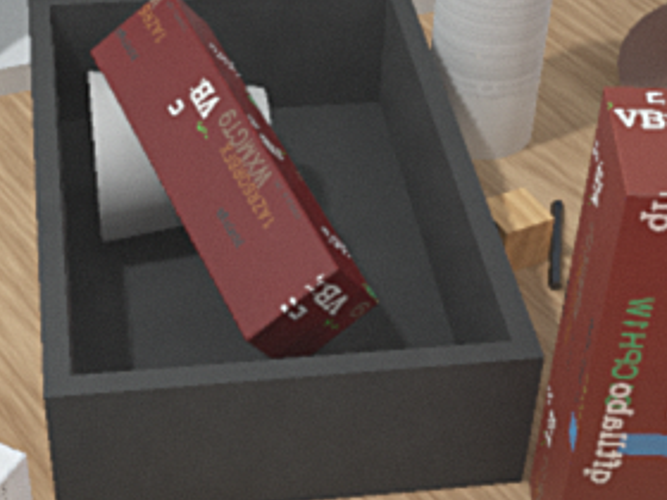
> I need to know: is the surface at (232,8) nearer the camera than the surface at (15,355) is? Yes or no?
no
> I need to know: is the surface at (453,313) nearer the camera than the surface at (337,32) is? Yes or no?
yes
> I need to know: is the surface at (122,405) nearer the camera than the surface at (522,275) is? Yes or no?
yes
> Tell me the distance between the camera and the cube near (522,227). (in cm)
78.1 cm
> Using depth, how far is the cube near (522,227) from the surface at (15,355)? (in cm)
25.2 cm
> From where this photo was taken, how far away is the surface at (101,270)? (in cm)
78.1 cm
